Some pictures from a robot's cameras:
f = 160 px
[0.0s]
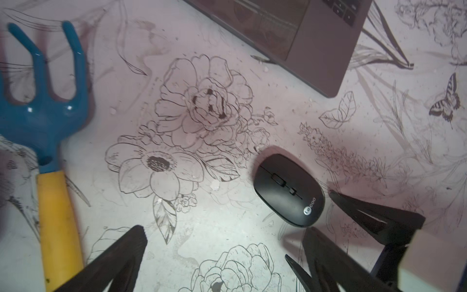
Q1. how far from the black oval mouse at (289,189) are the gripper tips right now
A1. 11.5 cm.

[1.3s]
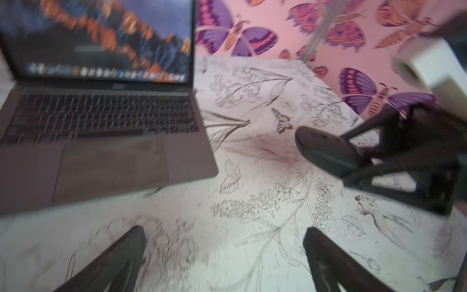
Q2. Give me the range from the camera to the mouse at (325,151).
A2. 17.6 cm.

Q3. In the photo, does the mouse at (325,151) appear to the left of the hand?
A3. Nope.

